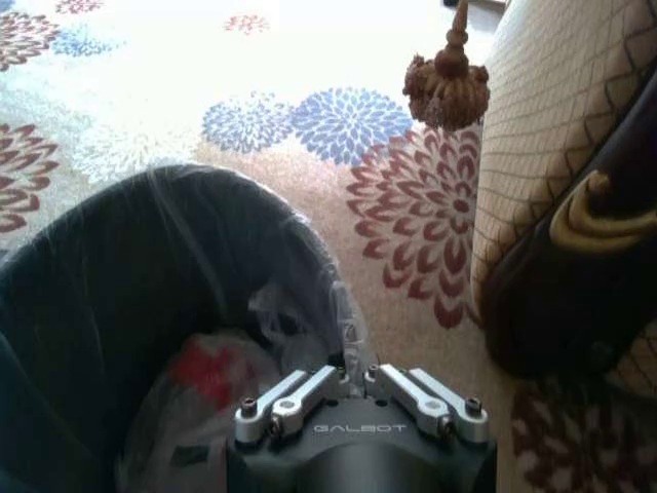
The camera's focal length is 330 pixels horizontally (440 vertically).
Q: Ranking point (x=140, y=187) and the tassel at pixel (x=449, y=83) by distance from the camera, which comes out farther? Answer in JSON.
A: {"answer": "tassel at pixel (x=449, y=83)"}
Q: which is nearer, point (x=93, y=462) or point (x=578, y=439)
Answer in JSON.
A: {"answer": "point (x=93, y=462)"}
Q: Let me know the depth of point (x=47, y=43). In metres, please. Answer in JSON.
A: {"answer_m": 1.291}
Q: Is point (x=585, y=138) set back farther from the camera than point (x=429, y=348)? Answer in JSON.
A: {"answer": false}
